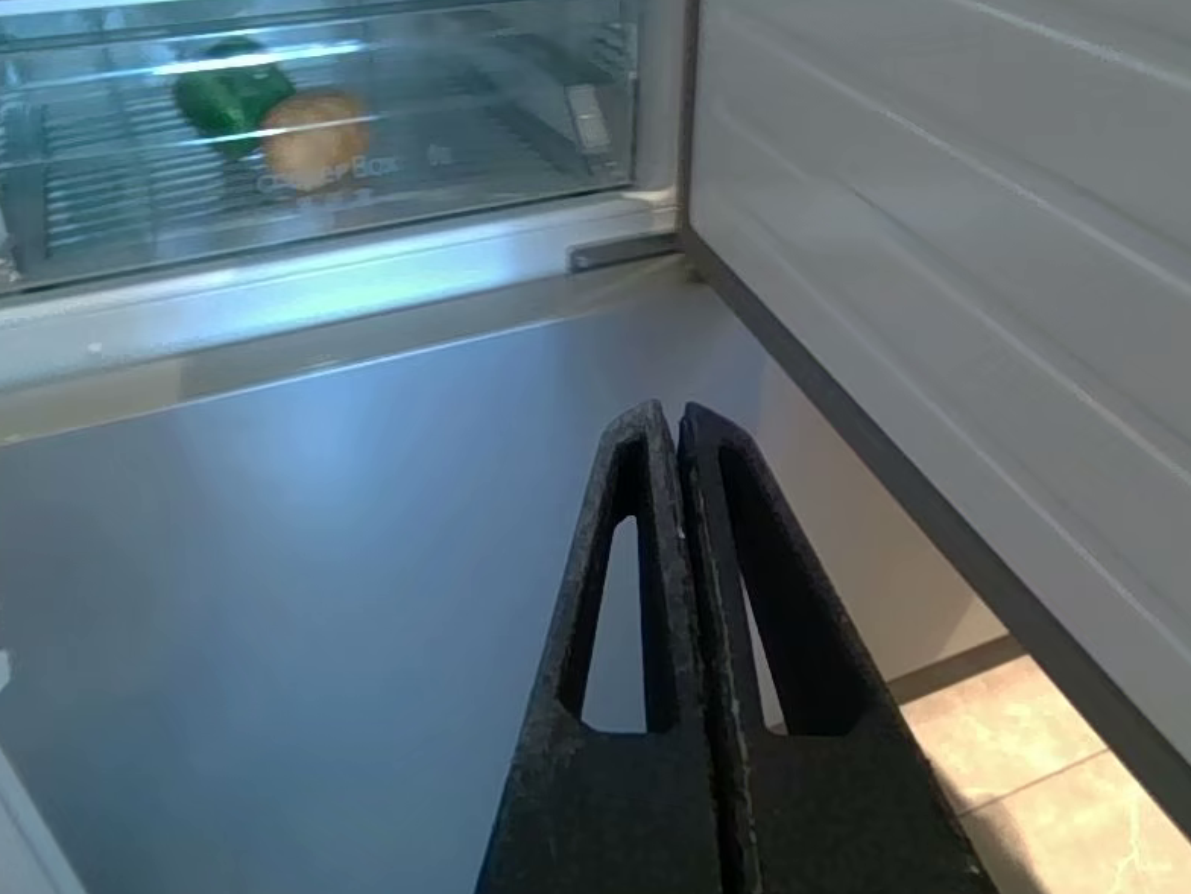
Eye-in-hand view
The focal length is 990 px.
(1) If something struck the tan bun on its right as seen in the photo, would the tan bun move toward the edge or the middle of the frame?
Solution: The edge
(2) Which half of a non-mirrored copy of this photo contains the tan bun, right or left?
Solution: Left
